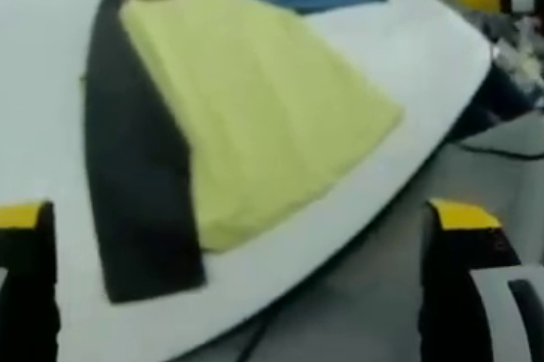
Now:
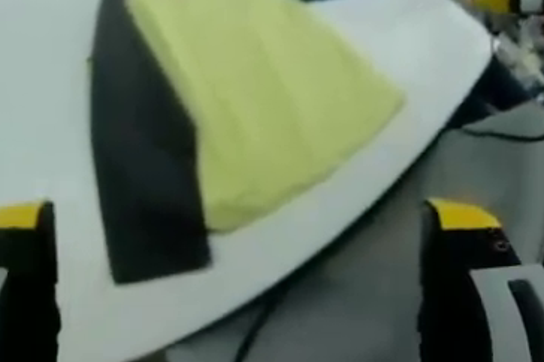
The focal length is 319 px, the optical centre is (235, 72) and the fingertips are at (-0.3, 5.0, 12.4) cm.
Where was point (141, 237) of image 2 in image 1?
[135, 255]
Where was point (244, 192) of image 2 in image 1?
[238, 210]
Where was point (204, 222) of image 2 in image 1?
[198, 241]
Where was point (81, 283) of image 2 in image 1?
[79, 289]
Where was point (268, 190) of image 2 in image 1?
[262, 208]
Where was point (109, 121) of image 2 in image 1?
[103, 139]
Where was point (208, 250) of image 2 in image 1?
[203, 270]
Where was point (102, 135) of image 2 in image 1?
[95, 153]
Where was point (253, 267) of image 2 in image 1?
[249, 285]
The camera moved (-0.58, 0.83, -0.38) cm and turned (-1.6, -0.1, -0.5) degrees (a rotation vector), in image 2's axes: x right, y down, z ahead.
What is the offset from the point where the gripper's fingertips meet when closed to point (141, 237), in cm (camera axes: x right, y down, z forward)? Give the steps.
Same point in image 1: (135, 255)
Lens distortion: too large to triangulate
Depth by eye ≈ 23.5 cm
Right of the camera ≈ -8.0 cm
Down from the camera ≈ 13.9 cm
From the fingertips = (right, down, depth) - fingertips = (-8.0, 13.9, 23.5) - (-0.3, 5.0, 12.4) = (-7.7, 8.9, 11.1) cm
Between the fingers? no
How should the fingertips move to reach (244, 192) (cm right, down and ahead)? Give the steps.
Same point in image 1: (238, 210)
Lens distortion: small
Corrected for the turn = (238, 210) rotated by (1.6, 0.1, 0.5) degrees = (237, 200)
Shift in y = 200 - 192 = 8 px, too small to triangulate
Depth by eye ≈ 28.2 cm
Right of the camera ≈ 0.8 cm
Down from the camera ≈ 11.1 cm
From the fingertips = (right, down, depth) - fingertips = (0.8, 11.1, 28.2) - (-0.3, 5.0, 12.4) = (1.1, 6.1, 15.8) cm
Between the fingers? no
